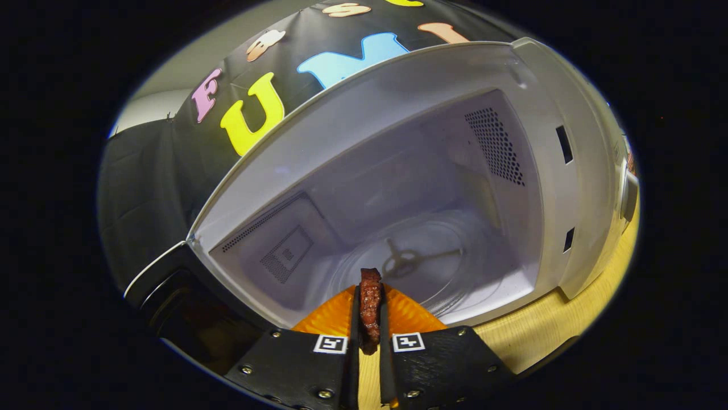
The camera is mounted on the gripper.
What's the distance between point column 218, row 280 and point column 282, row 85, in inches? 24.4 inches
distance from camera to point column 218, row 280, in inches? 4.9 inches
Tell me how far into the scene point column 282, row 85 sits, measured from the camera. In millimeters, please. 403 millimeters
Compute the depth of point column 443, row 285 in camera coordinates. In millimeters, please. 165 millimeters
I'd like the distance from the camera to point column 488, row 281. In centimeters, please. 13.7 centimeters
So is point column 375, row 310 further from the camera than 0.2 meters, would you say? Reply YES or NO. NO
